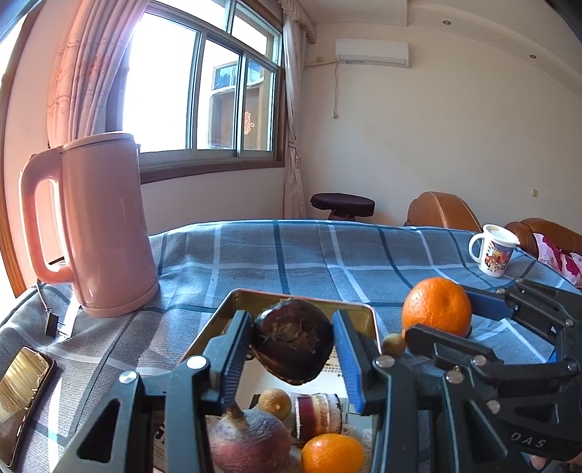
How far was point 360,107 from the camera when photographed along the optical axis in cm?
224.1

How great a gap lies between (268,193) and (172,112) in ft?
4.049

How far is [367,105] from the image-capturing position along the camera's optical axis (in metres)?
2.209

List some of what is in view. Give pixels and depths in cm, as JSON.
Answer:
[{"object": "pink kettle", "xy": [105, 225], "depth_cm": 22.8}, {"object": "dark brown fruit", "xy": [291, 345], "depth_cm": 10.4}, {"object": "purplish round fruit", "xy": [250, 443], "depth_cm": 9.1}, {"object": "gold tin", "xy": [228, 305], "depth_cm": 23.2}, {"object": "dark jar", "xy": [318, 415], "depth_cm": 12.3}, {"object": "mug", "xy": [494, 253], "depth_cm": 38.6}]

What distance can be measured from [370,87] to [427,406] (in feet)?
9.136

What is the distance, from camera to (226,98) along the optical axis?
1.573 metres

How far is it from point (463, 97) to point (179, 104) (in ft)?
8.722

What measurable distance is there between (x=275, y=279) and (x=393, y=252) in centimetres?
24.0

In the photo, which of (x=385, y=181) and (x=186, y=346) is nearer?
(x=186, y=346)

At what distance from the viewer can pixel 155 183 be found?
1047 mm

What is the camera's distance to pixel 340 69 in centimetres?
216.8

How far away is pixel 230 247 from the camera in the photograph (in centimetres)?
39.0

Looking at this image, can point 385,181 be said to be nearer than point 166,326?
No

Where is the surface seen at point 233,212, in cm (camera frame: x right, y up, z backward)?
(-42.9, 18.2, -175.7)

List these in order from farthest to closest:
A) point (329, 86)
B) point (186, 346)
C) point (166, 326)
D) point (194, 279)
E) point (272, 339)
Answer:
point (329, 86) → point (194, 279) → point (166, 326) → point (186, 346) → point (272, 339)

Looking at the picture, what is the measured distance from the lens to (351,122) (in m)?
2.333

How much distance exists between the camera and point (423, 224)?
61.00 inches

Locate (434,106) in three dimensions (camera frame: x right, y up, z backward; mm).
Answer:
(1502, 1413, -1920)
